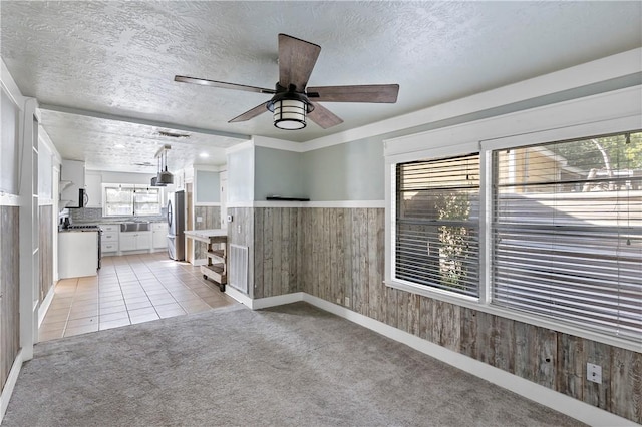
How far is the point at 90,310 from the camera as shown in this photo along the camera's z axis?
14.3 feet

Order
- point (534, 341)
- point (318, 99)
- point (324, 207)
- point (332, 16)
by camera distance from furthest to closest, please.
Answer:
point (324, 207)
point (534, 341)
point (318, 99)
point (332, 16)

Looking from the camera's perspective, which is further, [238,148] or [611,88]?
[238,148]

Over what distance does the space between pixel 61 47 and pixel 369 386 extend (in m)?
3.26

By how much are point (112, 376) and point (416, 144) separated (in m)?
3.51

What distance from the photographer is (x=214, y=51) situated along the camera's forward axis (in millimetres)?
2061

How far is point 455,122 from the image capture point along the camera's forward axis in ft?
9.71

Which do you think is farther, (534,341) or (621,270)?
(534,341)

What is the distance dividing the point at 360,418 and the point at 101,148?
5.51m

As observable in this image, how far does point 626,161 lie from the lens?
2.06 m

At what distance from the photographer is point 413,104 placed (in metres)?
3.07

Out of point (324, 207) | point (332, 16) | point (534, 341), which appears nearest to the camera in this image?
point (332, 16)

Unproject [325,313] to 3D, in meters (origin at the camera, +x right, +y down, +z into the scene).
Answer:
(0.06, 1.36, 4.32)

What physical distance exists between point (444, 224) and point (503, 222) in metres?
0.54

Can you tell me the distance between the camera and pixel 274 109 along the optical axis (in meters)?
1.96

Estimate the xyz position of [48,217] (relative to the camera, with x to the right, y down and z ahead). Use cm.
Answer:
(-420, 5, 489)

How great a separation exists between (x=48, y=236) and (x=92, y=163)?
9.43 ft

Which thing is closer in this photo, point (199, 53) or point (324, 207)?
point (199, 53)

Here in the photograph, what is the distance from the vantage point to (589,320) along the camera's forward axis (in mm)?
2186

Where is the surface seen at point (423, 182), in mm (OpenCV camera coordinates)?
(1067, -318, 3291)

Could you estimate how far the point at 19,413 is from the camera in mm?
2217

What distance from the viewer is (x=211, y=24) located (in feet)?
5.77

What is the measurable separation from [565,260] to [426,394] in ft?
4.75
